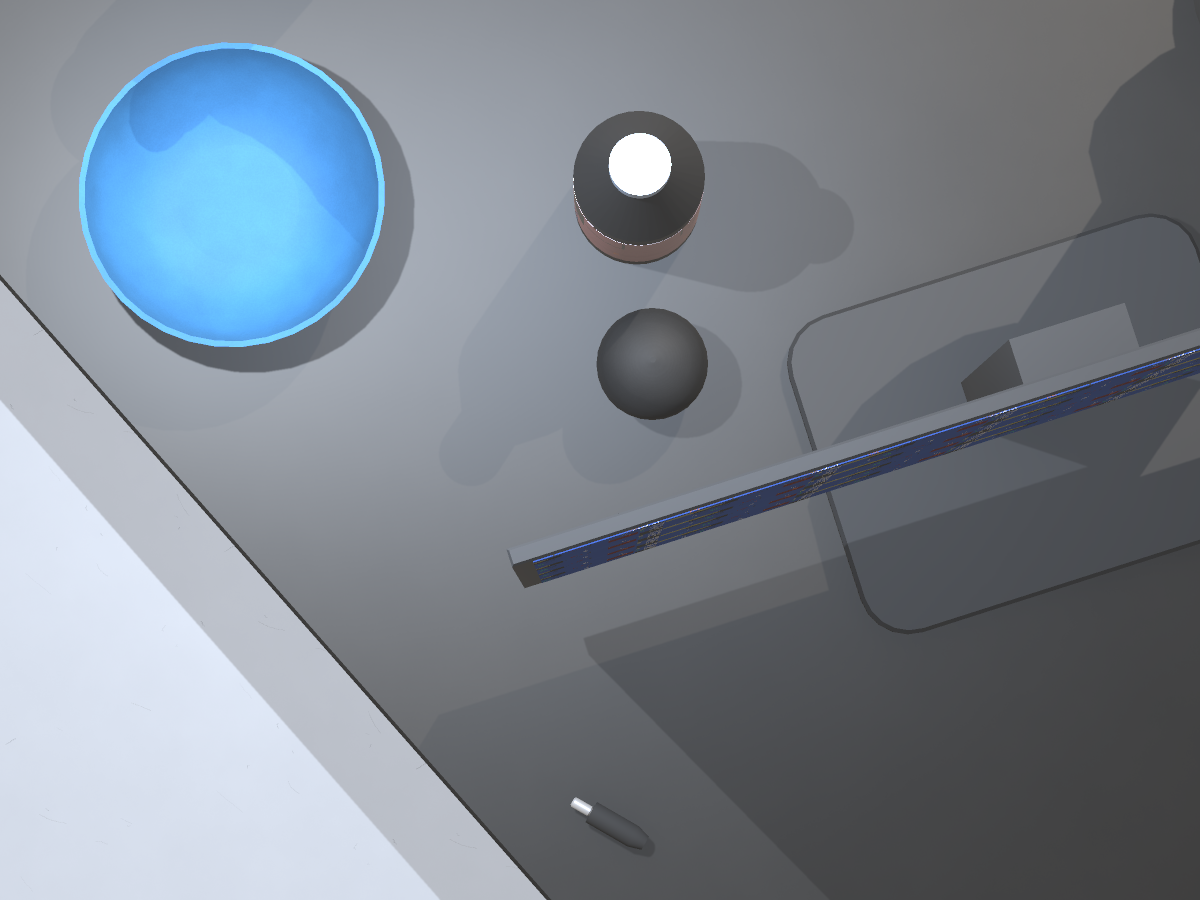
### Find the distance between the plug at column 612, row 824 and the camera.
Approximately 2.30m.

### What's the distance to the bowl at column 231, row 194 from the camera position?
Approximately 2.32m.

### For this image, determine the depth of the bottle at column 638, row 187.
Approximately 2.17m.

### What's the distance from my viewpoint to the monitor at column 997, row 488?
Approximately 2.31m.

### In this picture, how far from the camera is pixel column 625, row 159?
Approximately 2.17m.

### Compute the depth of pixel column 968, row 374 in camera coordinates.
Approximately 2.31m.

### Say the depth of pixel column 979, row 770.
Approximately 2.31m.

